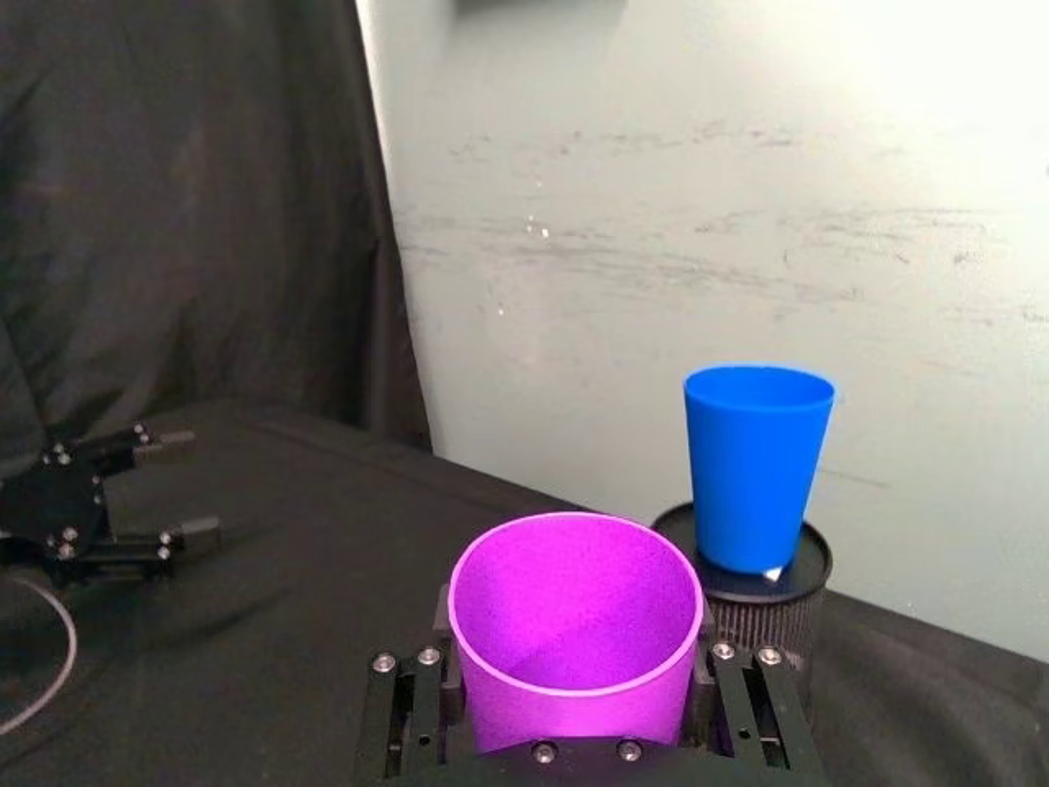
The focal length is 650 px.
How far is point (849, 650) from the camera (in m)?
0.365
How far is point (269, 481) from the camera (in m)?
0.605
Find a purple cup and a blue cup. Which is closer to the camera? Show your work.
Purple cup: pixel (577, 607), depth ≈ 16.5 cm
Blue cup: pixel (759, 418), depth ≈ 25.4 cm
Comparison: 16.5 < 25.4
Closer to the camera: purple cup
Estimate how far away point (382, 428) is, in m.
1.014
